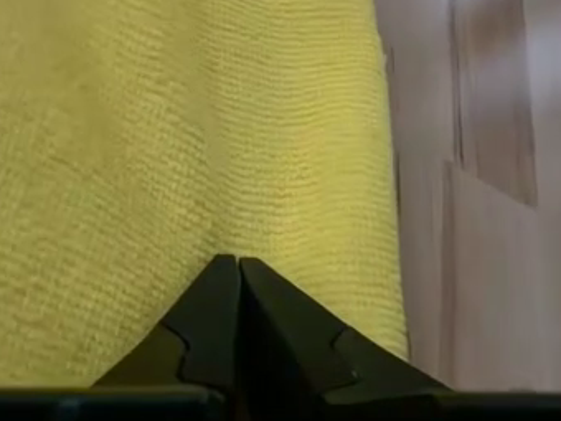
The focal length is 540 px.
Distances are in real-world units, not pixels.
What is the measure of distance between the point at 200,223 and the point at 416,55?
0.345 ft

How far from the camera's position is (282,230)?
0.122 meters

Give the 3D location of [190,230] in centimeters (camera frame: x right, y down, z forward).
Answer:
(-1.9, 0.4, 11.1)

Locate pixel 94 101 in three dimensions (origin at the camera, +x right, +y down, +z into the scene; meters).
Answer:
(-0.039, -0.023, 0.108)

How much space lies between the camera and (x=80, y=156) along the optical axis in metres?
0.103

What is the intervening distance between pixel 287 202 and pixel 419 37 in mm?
92

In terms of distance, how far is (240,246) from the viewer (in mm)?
116

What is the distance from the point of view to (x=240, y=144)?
12.5cm

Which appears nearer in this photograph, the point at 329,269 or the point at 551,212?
the point at 329,269

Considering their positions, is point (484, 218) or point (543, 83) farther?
point (543, 83)

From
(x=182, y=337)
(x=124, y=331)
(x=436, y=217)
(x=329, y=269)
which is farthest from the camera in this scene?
(x=436, y=217)

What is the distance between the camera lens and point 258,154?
0.415 ft

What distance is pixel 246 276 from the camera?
93 millimetres

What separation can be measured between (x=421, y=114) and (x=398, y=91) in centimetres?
1.1

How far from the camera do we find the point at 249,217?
120 mm

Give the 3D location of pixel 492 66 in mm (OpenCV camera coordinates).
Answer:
(75, -52, 203)

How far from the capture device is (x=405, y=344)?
0.411ft

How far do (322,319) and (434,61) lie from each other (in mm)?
132

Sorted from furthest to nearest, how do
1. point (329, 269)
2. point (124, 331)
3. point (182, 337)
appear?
point (329, 269), point (124, 331), point (182, 337)

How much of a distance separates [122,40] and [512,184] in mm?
134

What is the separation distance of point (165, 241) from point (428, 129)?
0.320ft

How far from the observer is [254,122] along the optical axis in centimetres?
12.9

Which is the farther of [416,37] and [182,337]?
[416,37]
